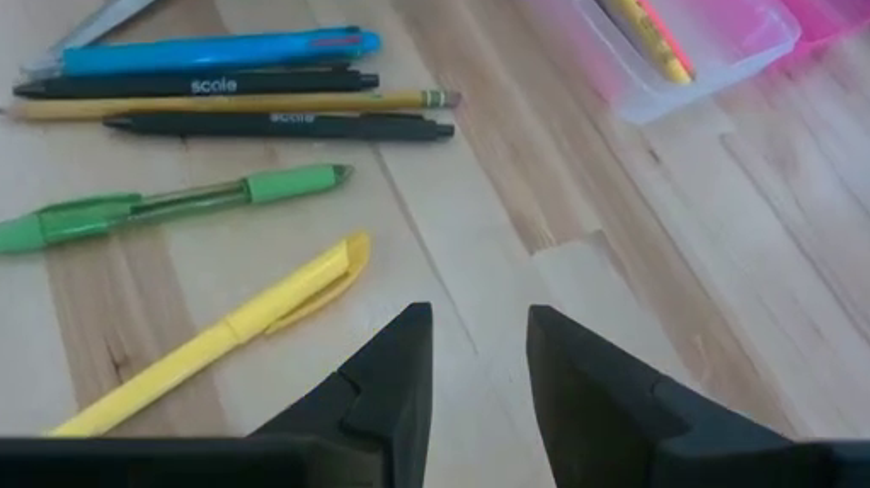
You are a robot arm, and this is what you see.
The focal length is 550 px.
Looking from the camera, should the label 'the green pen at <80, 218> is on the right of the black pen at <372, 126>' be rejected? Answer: yes
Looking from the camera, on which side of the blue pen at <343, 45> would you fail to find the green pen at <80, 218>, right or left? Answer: right
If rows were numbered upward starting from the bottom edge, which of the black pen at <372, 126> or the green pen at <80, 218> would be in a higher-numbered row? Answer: the black pen
